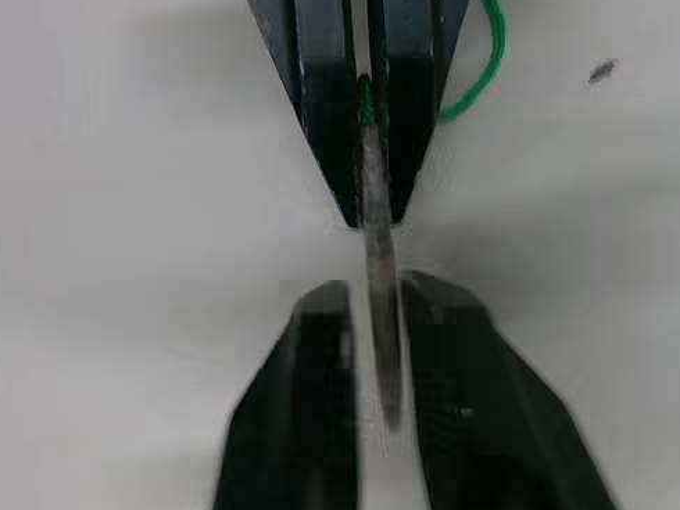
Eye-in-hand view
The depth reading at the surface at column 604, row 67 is 12.8 centimetres.
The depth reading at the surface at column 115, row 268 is 12.5 centimetres.
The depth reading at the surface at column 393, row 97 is 8.6 centimetres.
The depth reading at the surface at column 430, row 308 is 8.1 centimetres.
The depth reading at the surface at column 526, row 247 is 12.2 centimetres.
